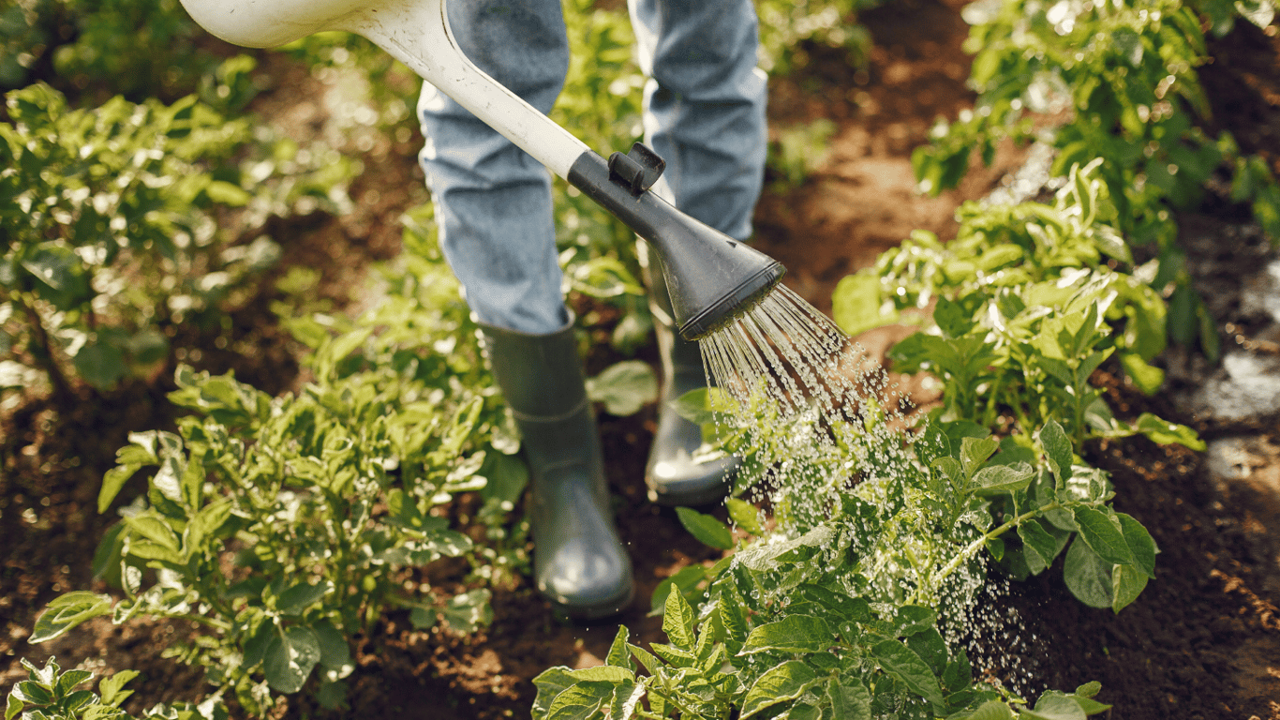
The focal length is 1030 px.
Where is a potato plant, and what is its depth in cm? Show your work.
Location: (327, 495)
Endpoints: (30, 638), (644, 367)
Size in pixels = √((644 − 30)² + (638 − 367)²) = 671 px
True size ≈ 70.9 cm
Depth = focal length × true size / size in pixels = 1030 × 70.9 / 671 = 108.8 cm
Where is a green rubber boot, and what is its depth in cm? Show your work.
Location: (563, 472)
Endpoints: (530, 335), (597, 616)
Size in pixels = √((597 − 530)² + (616 − 335)²) = 289 px
True size ≈ 33.1 cm
Depth = focal length × true size / size in pixels = 1030 × 33.1 / 289 = 118.0 cm
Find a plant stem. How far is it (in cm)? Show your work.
Location: (989, 537)
Endpoints: (934, 580), (1056, 502)
Size in pixels = √((1056 − 934)² + (580 − 502)²) = 145 px
True size ≈ 12.6 cm
Depth = focal length × true size / size in pixels = 1030 × 12.6 / 145 = 89.5 cm
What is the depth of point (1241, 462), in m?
1.18
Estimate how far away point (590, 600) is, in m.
1.15
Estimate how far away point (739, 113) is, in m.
1.18
